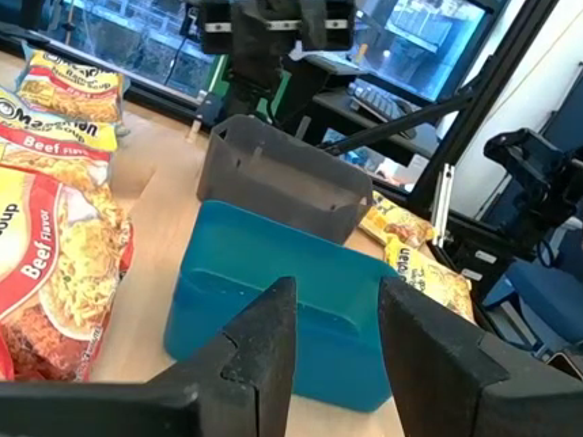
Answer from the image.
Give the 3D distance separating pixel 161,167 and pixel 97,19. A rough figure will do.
Somewhere around 293 centimetres.
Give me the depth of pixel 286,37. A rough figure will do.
About 52 centimetres.
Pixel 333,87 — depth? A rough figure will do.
Roughly 124 centimetres.
